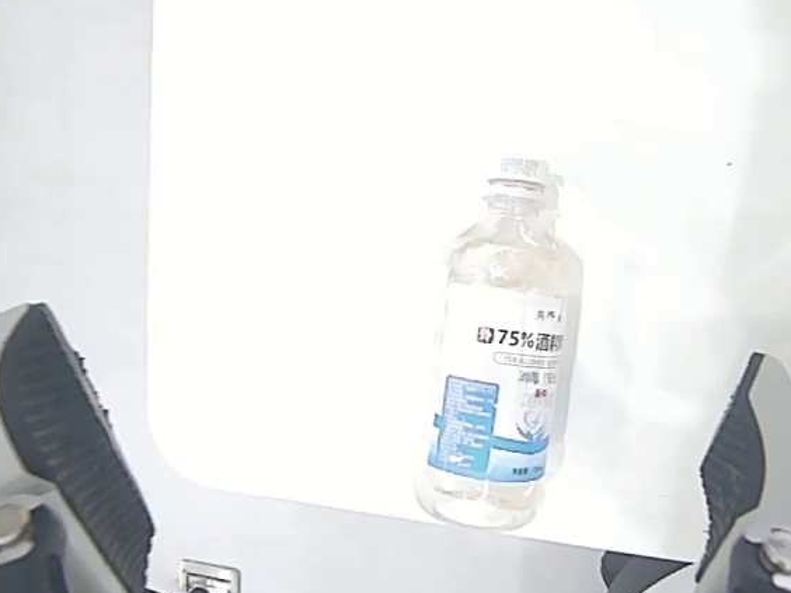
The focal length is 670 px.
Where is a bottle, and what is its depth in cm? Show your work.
Location: (498, 411)
Edge pixels: (480, 525), (531, 160)
Size in pixels = √((531 − 480)² + (525 − 160)²) = 369 px
Physical size ≈ 17.9 cm
Depth = focal length × physical size ÷ size in pixels = 670 × 17.9 ÷ 369 = 32.5 cm
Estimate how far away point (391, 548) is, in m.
1.033
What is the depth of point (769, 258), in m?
0.333
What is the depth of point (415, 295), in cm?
38.3
